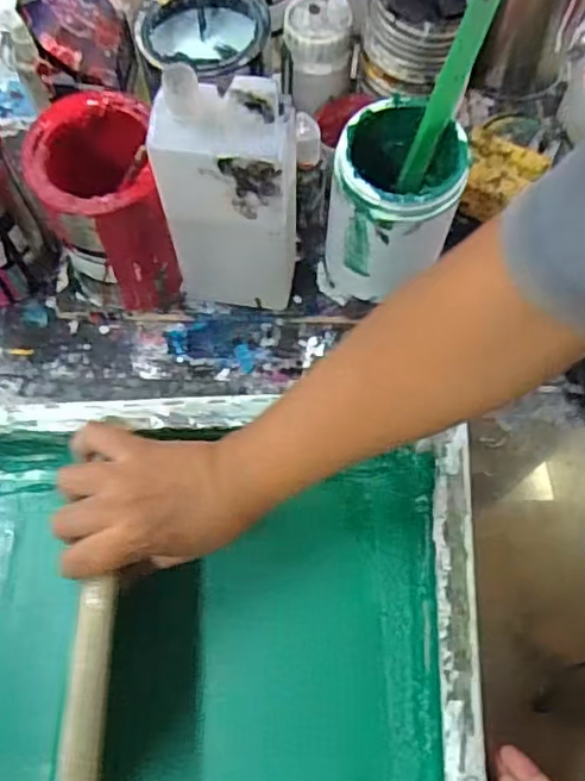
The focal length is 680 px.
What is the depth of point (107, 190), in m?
0.524
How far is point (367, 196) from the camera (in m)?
0.526
